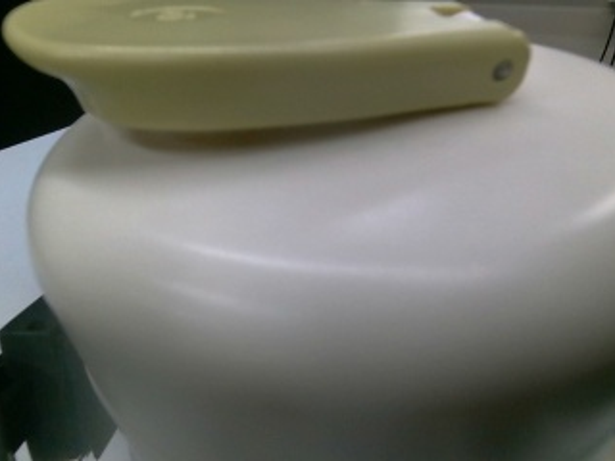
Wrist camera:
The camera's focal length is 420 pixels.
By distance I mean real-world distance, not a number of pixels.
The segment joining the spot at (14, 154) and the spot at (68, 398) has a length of 346 millimeters.
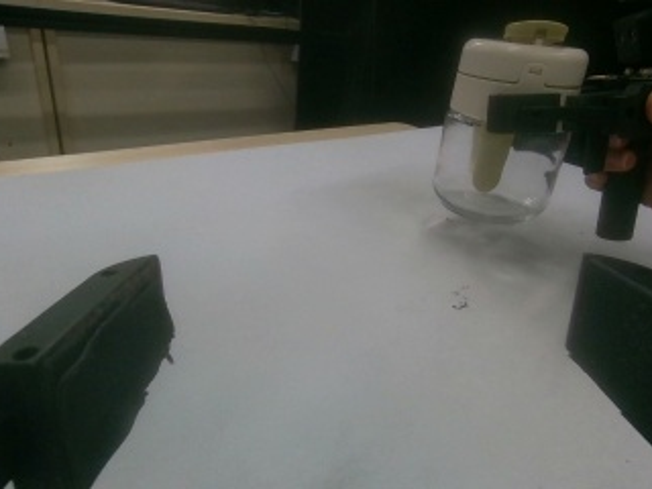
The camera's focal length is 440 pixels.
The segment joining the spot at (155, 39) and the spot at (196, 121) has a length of 309 millimeters.
